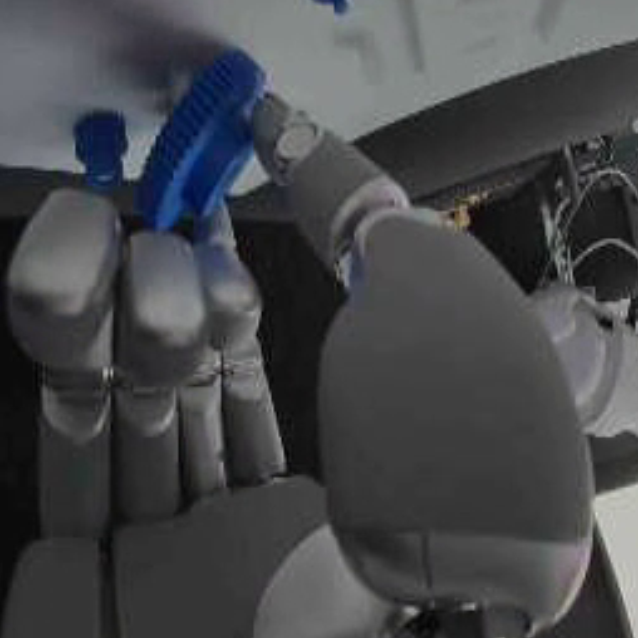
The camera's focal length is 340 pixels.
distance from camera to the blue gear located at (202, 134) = 93 millimetres.
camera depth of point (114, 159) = 110 millimetres.
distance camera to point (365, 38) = 119 millimetres.
